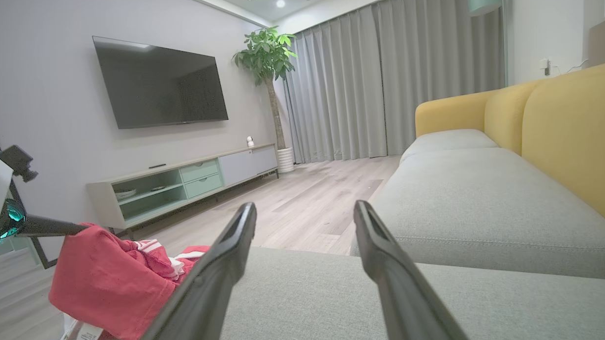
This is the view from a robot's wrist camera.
Prompt: Compute the depth of pixel [259, 240] in camera coordinates.
[a] 1.49 m
[b] 0.90 m
[c] 2.46 m
Response: a

Prompt: Is pixel [299, 96] less than 2 m from the camera?
[a] No
[b] Yes
Response: a

Prompt: how far is the small label near [87, 332] from pixel [299, 96] in real life
[a] 2.63 m
[b] 4.12 m
Response: b

Prompt: distance from camera to the small label near [87, 332]?
[a] 0.30 m
[b] 0.55 m
Response: a

Prompt: Estimate depth: pixel [346, 216].
[a] 3.68 m
[b] 1.63 m
[c] 2.45 m
[d] 1.09 m
Response: b

Prompt: Which one's nearer, pixel [87, 114] or pixel [214, 100]?
[a] pixel [214, 100]
[b] pixel [87, 114]
Response: b

Prompt: Depth of pixel [173, 58] from the viewer?
[a] 2.46 m
[b] 1.61 m
Response: a

Prompt: Estimate the camera's range to pixel [450, 165].
[a] 1.03 m
[b] 0.28 m
[c] 0.43 m
[d] 0.67 m
Response: a

